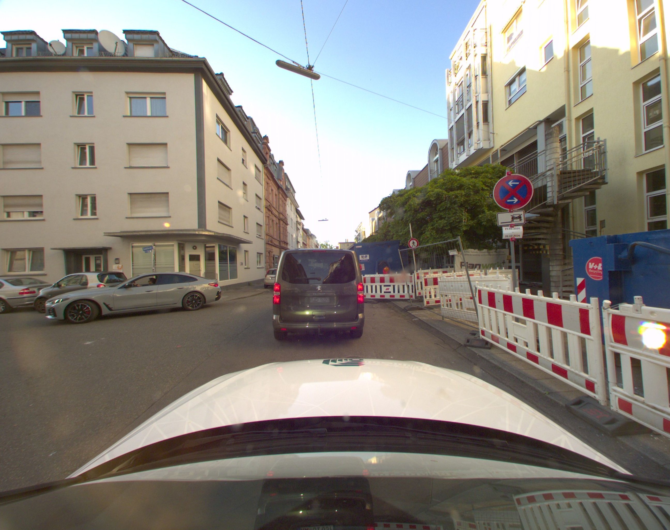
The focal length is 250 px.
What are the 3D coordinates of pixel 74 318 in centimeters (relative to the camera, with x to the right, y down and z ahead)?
(-770, 158, 728)

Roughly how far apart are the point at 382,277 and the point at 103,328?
8.93 meters

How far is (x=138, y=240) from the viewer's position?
1365 centimetres

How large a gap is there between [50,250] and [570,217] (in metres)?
25.0

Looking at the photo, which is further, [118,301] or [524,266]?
[524,266]

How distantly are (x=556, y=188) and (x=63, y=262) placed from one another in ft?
74.8

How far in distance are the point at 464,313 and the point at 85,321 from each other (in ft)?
34.6

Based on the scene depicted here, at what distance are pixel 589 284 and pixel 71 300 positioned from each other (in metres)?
12.2

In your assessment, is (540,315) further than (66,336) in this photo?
No

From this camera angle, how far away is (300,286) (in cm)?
478

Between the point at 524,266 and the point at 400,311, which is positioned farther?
the point at 524,266

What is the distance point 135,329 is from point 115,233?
893 centimetres

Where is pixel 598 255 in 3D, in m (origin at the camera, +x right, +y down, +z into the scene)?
(3.57, -0.11, 3.46)

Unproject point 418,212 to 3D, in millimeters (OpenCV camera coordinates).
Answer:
(4511, -2871, 14291)

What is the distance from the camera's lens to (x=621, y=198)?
8.41 metres

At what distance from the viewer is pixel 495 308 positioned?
13.1ft

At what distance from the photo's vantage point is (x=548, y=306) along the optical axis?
2926 millimetres

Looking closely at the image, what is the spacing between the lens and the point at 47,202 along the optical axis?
530 inches

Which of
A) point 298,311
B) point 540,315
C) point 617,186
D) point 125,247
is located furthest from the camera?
point 125,247

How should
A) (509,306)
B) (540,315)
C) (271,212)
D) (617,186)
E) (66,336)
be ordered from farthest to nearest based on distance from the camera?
(271,212), (617,186), (66,336), (509,306), (540,315)

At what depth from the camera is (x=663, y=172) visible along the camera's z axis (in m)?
7.16

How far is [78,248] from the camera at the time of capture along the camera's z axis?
1296cm

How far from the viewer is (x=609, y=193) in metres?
8.80
